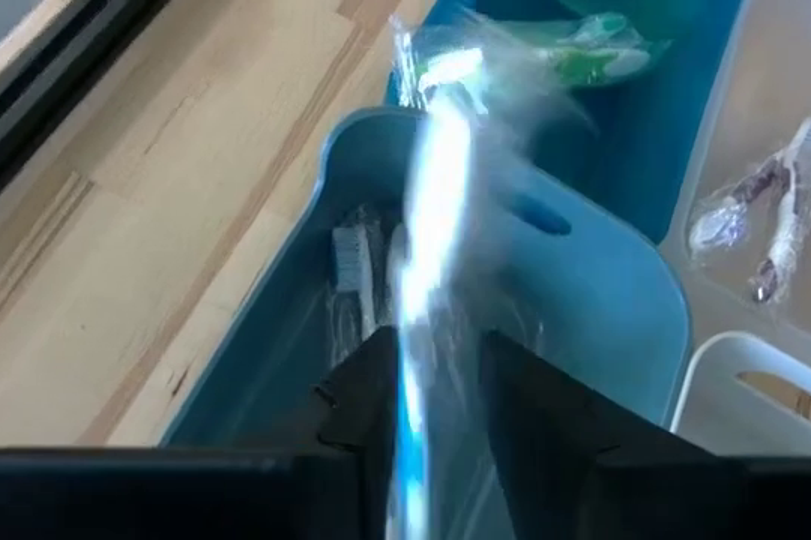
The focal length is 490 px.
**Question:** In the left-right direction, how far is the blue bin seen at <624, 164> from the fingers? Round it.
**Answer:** right 11 centimetres

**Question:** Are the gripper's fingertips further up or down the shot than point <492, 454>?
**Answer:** up

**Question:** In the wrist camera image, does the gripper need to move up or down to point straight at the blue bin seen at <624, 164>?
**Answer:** up

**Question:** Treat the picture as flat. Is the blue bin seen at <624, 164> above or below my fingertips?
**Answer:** above

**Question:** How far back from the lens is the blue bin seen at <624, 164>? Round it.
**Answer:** 26 centimetres

